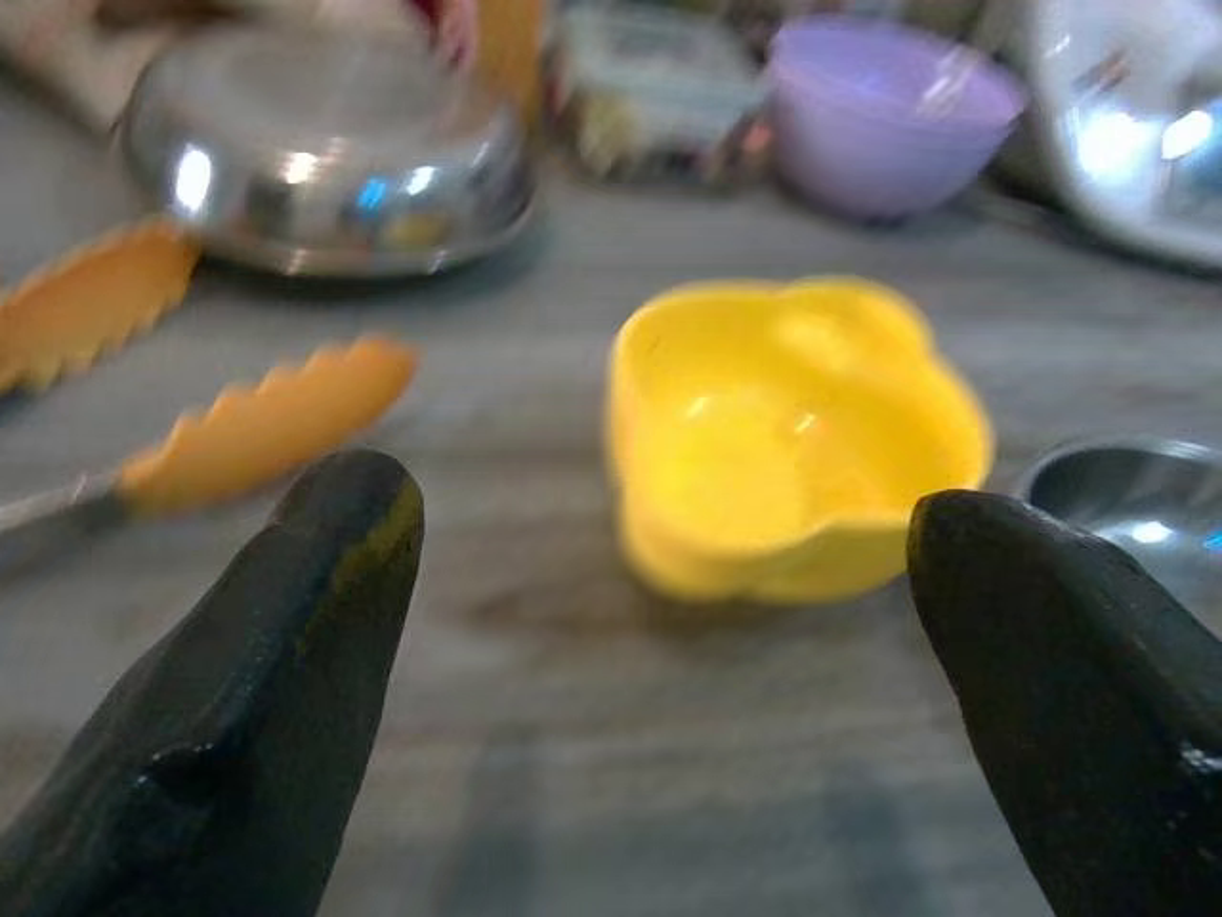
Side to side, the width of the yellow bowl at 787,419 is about 11 centimeters.
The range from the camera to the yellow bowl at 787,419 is 27 centimeters.
